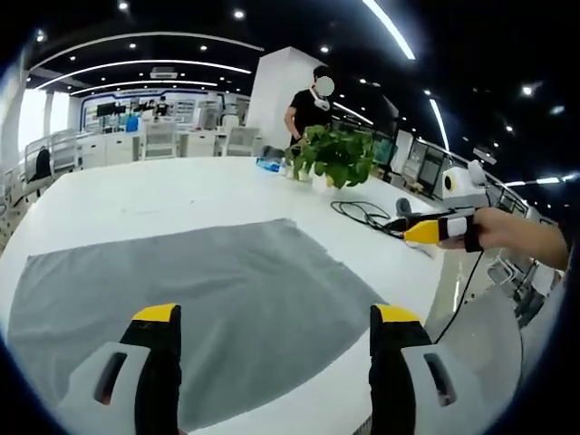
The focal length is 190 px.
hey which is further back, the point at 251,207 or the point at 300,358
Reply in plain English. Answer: The point at 251,207 lies farther out.
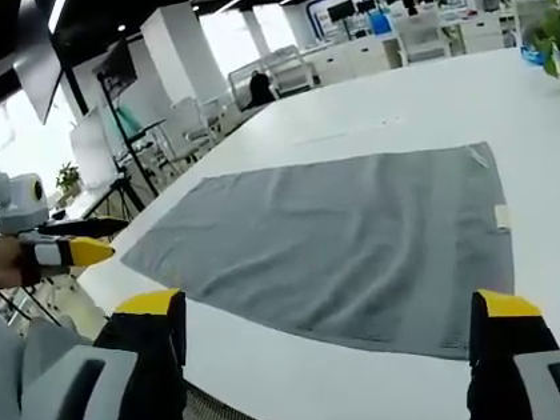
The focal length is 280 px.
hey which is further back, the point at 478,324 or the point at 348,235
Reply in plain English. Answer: The point at 348,235 lies farther out.
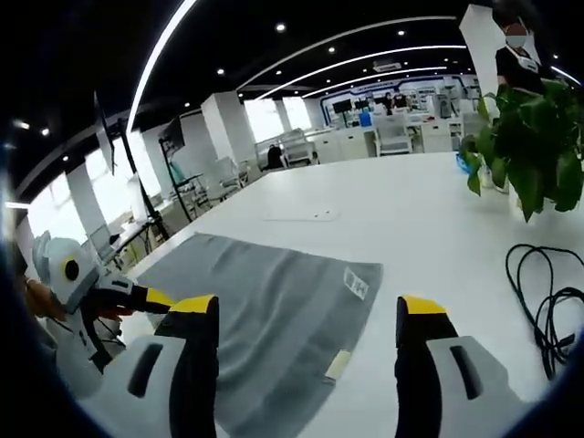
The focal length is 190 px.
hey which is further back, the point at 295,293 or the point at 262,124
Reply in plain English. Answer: The point at 262,124 lies farther out.
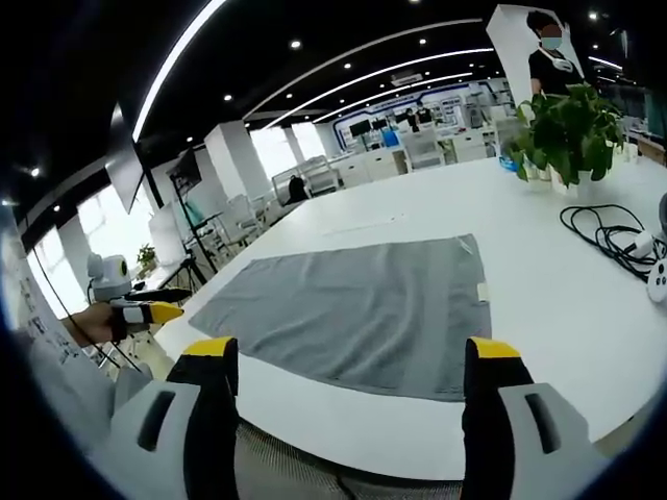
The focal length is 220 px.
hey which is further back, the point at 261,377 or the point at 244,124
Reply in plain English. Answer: The point at 244,124 lies farther out.
